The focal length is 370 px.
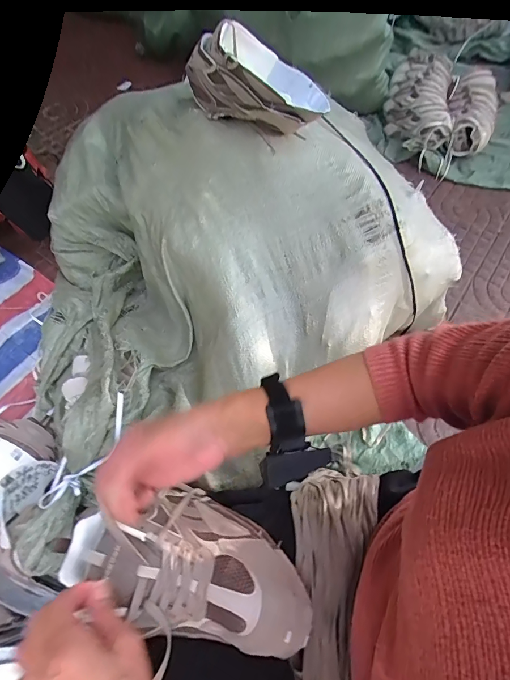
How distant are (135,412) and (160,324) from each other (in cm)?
22.1

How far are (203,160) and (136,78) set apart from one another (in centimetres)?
93.5

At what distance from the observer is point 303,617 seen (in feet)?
1.173

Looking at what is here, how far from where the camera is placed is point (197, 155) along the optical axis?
66.0cm

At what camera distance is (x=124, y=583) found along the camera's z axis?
368 millimetres

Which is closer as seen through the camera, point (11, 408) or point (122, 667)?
point (122, 667)

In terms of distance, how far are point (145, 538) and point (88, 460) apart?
267 mm

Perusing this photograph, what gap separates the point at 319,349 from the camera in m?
0.640

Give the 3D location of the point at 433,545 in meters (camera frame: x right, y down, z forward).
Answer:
(0.111, 0.128, 0.229)

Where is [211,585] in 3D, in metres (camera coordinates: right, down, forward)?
(-0.043, 0.240, 0.361)

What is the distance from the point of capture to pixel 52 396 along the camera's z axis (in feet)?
2.687

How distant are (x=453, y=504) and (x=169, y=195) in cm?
62.4

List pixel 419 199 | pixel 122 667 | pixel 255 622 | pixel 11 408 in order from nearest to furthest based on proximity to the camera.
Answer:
pixel 122 667
pixel 255 622
pixel 419 199
pixel 11 408

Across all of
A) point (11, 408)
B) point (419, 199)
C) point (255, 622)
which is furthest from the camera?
point (11, 408)

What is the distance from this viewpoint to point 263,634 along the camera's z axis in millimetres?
341

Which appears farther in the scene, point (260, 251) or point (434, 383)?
point (260, 251)

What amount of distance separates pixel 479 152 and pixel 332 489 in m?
1.268

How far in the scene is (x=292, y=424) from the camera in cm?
36.0

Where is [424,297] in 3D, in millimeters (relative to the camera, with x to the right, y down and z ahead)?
(345, -87, 749)

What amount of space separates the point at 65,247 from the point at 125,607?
0.799m

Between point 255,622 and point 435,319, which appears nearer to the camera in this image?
point 255,622

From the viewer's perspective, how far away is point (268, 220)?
2.134 ft

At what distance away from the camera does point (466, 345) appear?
0.990ft
